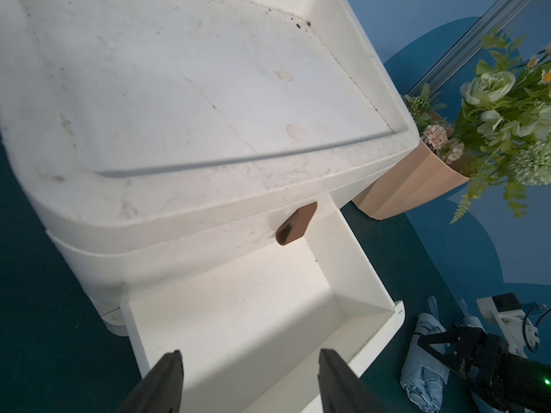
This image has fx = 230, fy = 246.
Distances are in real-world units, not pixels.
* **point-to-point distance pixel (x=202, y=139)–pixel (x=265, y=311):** 195 mm
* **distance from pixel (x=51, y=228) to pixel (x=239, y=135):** 89 mm
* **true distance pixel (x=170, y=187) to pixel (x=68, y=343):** 253 mm
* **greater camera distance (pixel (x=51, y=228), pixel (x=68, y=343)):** pixel (x=68, y=343)
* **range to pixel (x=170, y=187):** 81 mm
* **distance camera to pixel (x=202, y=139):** 110 mm
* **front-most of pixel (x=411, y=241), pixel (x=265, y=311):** pixel (x=265, y=311)
